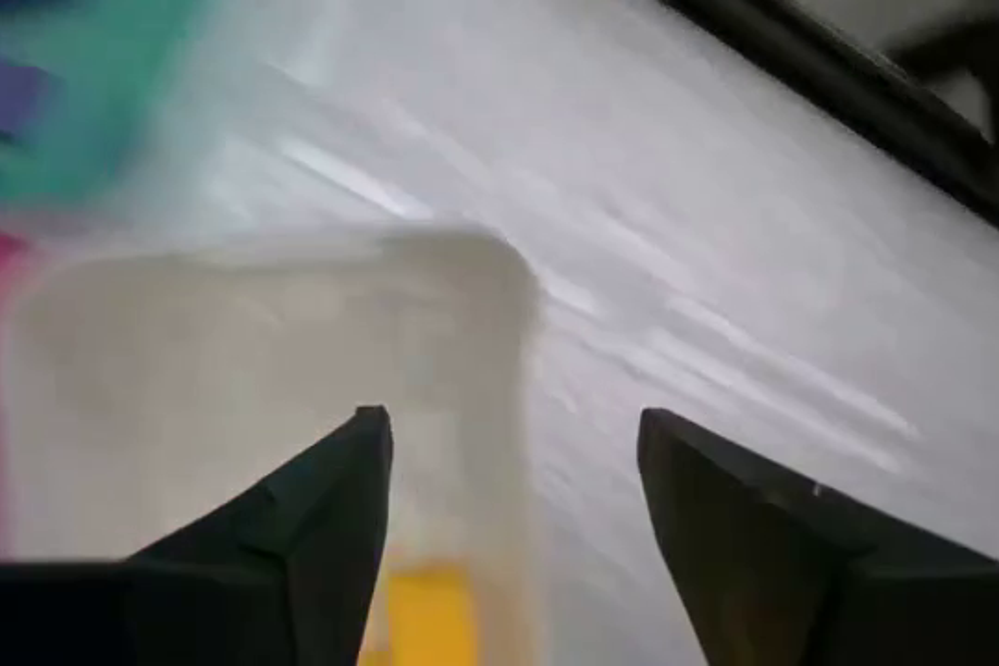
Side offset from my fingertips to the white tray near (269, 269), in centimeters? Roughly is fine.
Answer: Left: 8cm
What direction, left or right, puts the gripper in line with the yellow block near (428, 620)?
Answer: Left
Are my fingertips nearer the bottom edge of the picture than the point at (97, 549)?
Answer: No
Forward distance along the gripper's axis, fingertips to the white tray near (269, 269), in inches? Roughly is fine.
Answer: Approximately 5in
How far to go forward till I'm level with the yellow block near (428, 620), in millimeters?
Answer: Approximately 91mm
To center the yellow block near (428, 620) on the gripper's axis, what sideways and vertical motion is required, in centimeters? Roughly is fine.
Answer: Left: 2cm; down: 14cm
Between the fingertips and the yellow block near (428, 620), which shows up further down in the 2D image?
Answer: The yellow block near (428, 620)
